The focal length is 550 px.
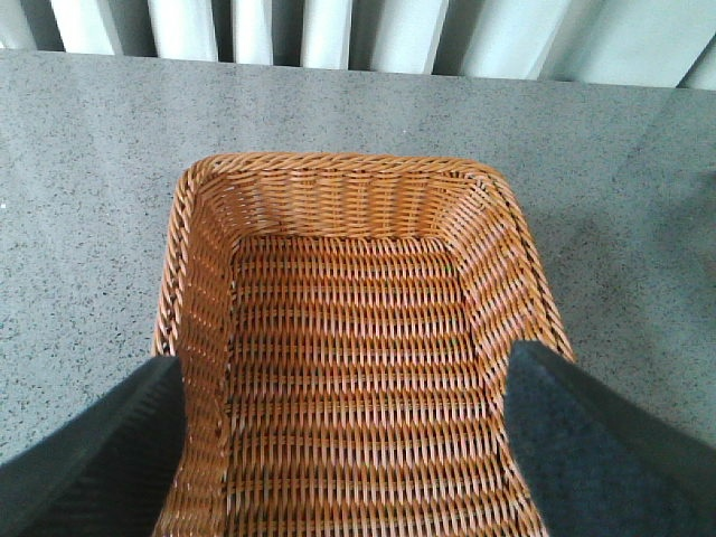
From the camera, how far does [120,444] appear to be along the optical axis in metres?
0.079

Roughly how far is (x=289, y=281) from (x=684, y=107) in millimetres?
515

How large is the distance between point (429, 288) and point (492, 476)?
13.6 centimetres

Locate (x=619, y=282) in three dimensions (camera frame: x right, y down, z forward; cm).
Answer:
(21.7, 3.2, 46.1)

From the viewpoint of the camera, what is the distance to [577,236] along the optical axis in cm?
48.8

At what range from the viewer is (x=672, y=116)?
0.619 meters

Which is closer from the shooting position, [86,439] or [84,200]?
[86,439]

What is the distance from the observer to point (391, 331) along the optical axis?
1.268 feet

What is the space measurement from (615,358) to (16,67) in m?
0.588

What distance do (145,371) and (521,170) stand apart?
0.488 meters

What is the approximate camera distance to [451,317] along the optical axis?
1.316 ft

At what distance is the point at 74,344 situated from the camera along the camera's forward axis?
1.204ft

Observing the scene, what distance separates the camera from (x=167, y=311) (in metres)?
0.318

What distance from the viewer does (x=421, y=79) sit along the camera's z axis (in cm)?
59.9

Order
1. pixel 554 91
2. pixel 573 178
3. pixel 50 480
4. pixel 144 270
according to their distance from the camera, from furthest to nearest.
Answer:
pixel 554 91 → pixel 573 178 → pixel 144 270 → pixel 50 480

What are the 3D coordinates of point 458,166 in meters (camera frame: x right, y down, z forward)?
(0.076, -0.060, 0.423)

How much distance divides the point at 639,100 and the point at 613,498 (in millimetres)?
656

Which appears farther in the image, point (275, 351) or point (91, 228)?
point (91, 228)

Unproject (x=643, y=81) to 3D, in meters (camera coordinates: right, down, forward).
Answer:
(0.333, -0.190, 0.646)

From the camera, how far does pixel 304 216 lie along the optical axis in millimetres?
426

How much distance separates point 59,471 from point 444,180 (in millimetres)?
377

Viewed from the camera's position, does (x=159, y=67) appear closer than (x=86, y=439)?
No

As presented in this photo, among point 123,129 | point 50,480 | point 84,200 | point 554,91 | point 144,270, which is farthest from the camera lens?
point 554,91
